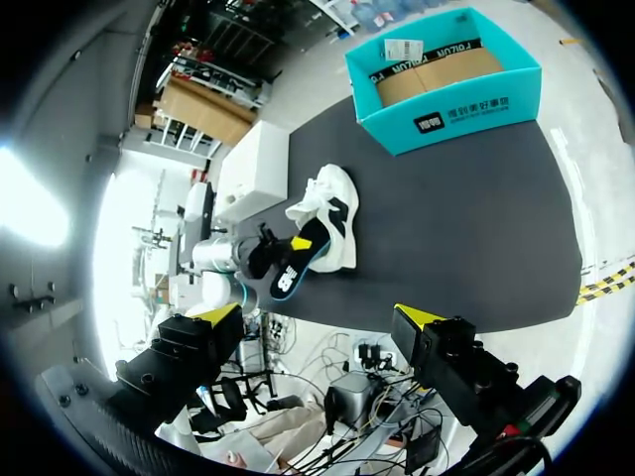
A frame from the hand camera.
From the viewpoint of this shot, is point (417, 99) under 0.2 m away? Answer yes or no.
No
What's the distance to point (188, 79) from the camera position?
Estimated at 2.18 m.
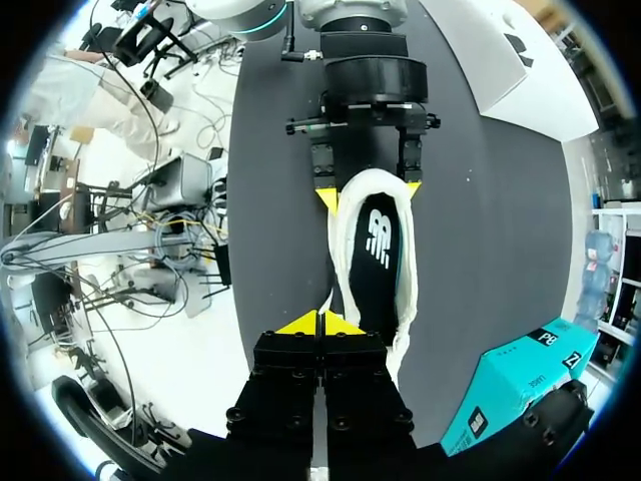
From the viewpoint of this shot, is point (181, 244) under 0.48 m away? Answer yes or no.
No
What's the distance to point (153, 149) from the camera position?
Estimated at 0.94 m.
